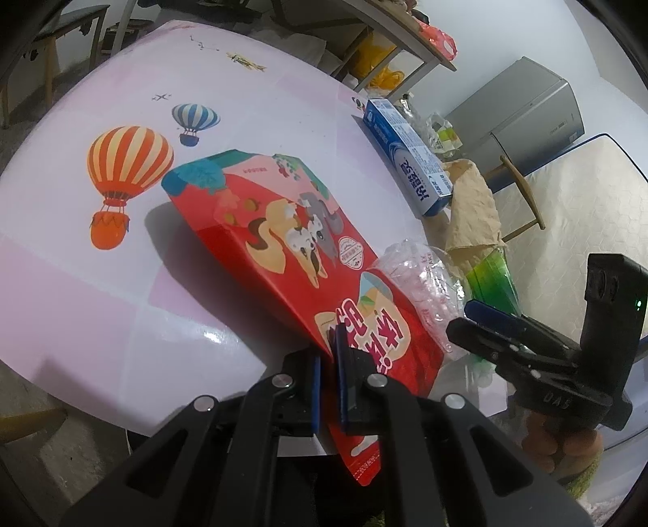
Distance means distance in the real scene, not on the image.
Query: Say how far point <150, 416> is from point <183, 275>.
Result: 67 millimetres
Query: I need to know: is point <308, 281> over 300 millimetres from the camera? (Y/N)
Result: N
Query: Give the depth of point <215, 384> relative to the camera.
Result: 93 millimetres
Query: What's the camera depth reading for point <150, 416>?
Result: 69 millimetres
Query: Could you estimate how far point <468, 223> is from the camera?
Result: 254 millimetres
Query: Depth to point <183, 275>, please.
Result: 104 millimetres
Query: Let me know the depth of point <360, 217>.
Result: 215 millimetres
Query: Less than 700 millimetres from the camera: is that where point <377, 108> is? (Y/N)
Result: Y
